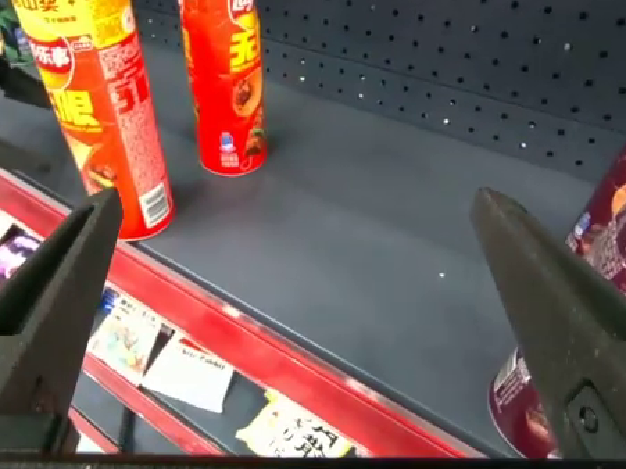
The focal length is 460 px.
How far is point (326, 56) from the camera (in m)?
0.502
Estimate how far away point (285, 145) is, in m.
0.466
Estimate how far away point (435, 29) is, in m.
0.423
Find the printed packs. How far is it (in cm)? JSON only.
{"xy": [164, 365], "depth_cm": 72.5}
